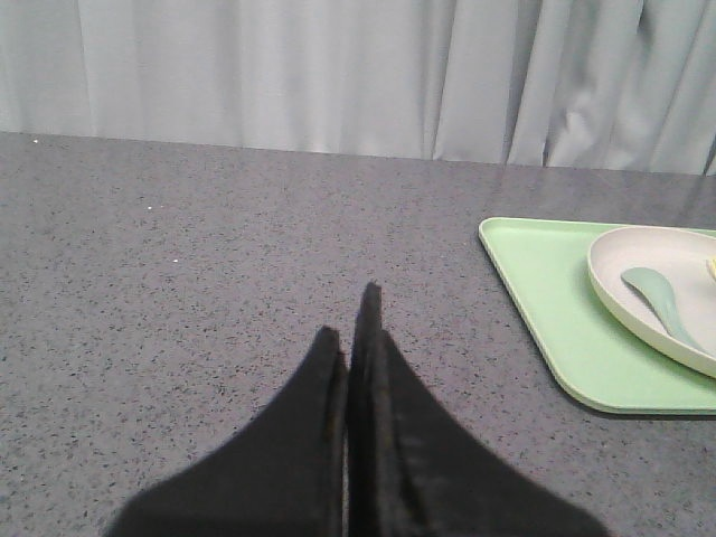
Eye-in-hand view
### So how far away from us is the spot at 587,280 in this picture (m)? Format: JSON
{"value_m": 0.523}

### Distance from camera to the spot at 590,216: does it exceed 1 m? Format: JSON
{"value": false}

### need distance the spot at 585,76 to the spot at 590,216
Give it in m. Format: JSON
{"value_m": 0.210}

### How far off is the spot at 436,244 from the spot at 290,308 (m)? Format: JSON
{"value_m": 0.185}

### Please compare the spot at 436,244 and the spot at 585,76 and say which is nearer to the camera. Format: JSON
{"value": "spot at 436,244"}

### distance from the spot at 99,25 to the spot at 587,280 (m)? Format: JSON
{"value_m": 0.600}

### Tell me the distance between the camera and the spot at 661,452. Give it in m. Format: JSON
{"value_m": 0.354}

